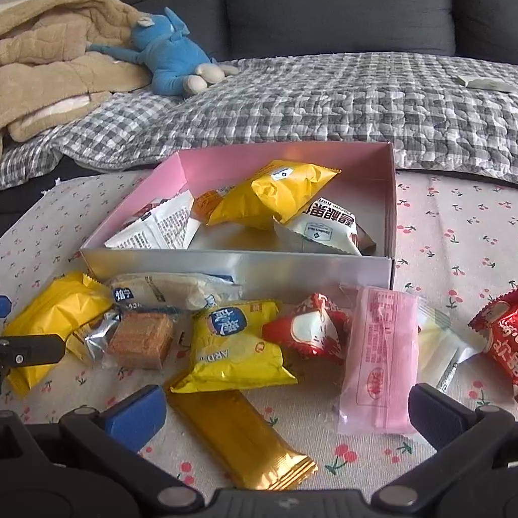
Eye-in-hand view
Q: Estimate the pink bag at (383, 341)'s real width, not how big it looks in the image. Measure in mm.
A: I'd estimate 36 mm.
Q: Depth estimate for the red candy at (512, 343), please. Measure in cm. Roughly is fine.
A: About 19 cm.
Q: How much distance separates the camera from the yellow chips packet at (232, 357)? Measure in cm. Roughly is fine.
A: Somewhere near 20 cm.
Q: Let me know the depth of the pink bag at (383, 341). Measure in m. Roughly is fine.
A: That's 0.19 m.
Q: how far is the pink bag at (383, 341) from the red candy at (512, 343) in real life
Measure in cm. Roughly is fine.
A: roughly 8 cm
